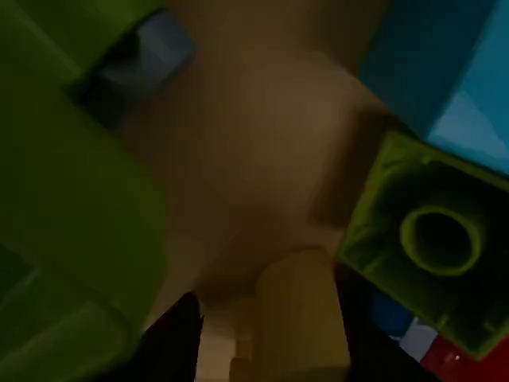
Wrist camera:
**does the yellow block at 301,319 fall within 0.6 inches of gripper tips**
No

